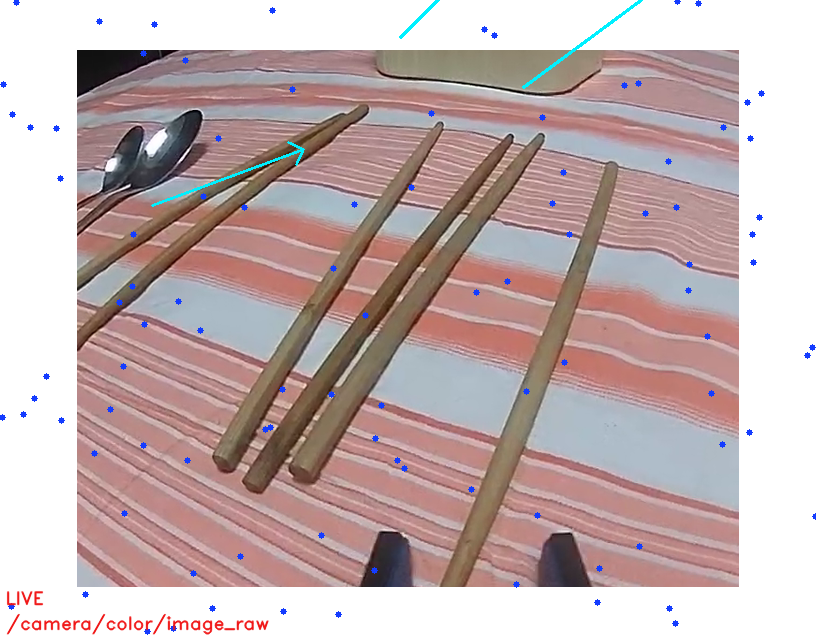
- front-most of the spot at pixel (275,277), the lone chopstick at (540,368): The lone chopstick at (540,368)
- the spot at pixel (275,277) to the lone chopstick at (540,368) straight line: 10.6 centimetres
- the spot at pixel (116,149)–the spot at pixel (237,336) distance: 21.4 centimetres
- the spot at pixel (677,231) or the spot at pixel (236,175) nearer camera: The spot at pixel (677,231)
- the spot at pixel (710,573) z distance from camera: 10.8 centimetres
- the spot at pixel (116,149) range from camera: 31.8 centimetres
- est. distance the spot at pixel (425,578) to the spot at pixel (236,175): 23.4 centimetres
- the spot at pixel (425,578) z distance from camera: 11.7 centimetres
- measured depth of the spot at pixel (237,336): 18.9 centimetres
